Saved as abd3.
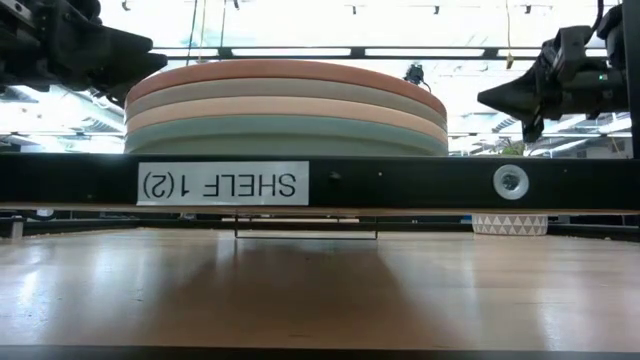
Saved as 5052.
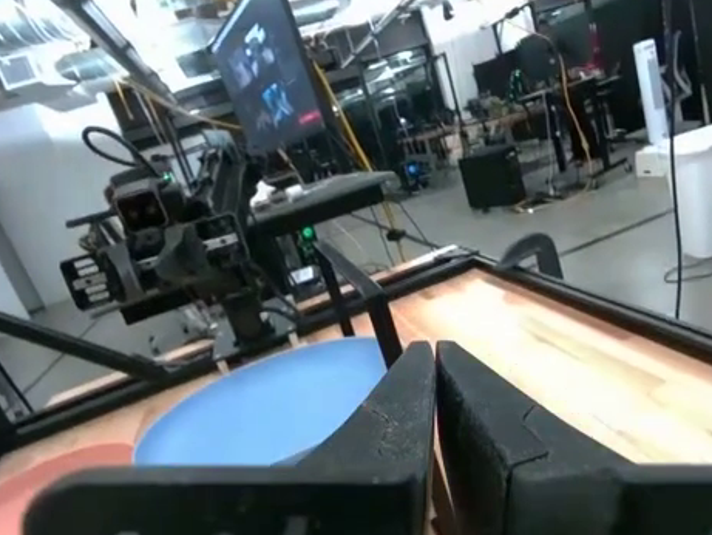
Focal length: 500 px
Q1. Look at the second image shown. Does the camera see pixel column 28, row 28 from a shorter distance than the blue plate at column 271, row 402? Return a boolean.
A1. False

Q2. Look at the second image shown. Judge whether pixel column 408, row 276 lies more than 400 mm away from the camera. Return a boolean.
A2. True

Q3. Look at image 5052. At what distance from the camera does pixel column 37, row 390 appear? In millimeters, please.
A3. 3094 mm

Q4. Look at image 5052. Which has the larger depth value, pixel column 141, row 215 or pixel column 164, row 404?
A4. Pixel column 164, row 404

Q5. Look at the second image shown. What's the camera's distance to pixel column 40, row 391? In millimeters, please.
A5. 3047 mm

